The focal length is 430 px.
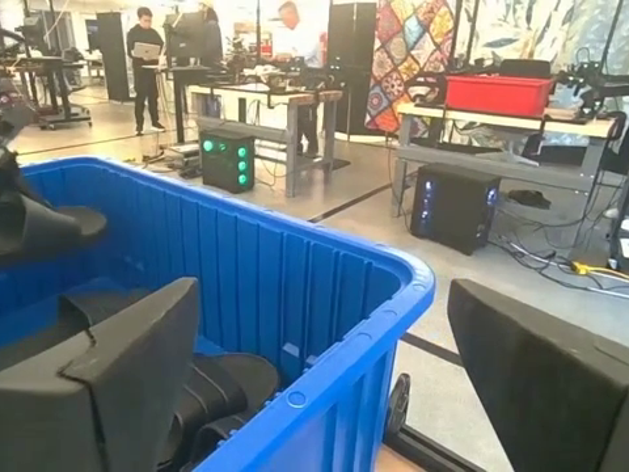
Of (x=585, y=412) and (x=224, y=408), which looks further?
(x=224, y=408)

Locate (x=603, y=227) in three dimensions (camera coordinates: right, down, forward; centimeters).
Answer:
(206.5, -6.1, 314.9)

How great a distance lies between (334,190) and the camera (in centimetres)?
386.1

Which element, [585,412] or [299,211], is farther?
[299,211]

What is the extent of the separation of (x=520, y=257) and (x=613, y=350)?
299.6cm

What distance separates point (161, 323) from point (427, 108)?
302.1 centimetres

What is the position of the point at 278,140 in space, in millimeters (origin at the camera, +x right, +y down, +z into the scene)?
(-309, -797, 3533)

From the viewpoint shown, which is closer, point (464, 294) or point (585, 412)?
point (585, 412)

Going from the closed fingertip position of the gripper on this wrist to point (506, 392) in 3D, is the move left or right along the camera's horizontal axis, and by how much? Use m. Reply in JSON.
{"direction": "right", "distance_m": 0.035}

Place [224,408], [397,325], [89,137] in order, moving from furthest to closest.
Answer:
[89,137], [224,408], [397,325]

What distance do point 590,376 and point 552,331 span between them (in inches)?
0.53

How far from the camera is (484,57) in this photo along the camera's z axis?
475.3 centimetres

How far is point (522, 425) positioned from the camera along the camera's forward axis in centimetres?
8.1

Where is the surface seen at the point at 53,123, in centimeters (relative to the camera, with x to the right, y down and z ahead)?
(-342.3, -146.6, 525.6)

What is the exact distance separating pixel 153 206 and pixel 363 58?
18.221 feet

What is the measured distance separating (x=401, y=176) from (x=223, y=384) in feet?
9.802

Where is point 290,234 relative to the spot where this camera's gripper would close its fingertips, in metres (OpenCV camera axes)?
(-0.026, -0.020, 0.288)

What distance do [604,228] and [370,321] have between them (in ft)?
11.562

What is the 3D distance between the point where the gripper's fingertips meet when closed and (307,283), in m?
0.290

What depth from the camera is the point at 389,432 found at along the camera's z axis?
0.413 metres

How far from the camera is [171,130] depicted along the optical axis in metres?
4.834

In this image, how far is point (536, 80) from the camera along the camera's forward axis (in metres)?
2.517

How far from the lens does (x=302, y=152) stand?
12.364 ft

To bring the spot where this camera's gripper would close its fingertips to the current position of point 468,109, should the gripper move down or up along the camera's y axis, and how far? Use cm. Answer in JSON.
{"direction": "up", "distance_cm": 82.1}

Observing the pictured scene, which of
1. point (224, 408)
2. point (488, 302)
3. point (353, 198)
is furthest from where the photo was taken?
point (353, 198)

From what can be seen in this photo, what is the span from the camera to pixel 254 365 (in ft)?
1.446

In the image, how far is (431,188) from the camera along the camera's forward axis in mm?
2861
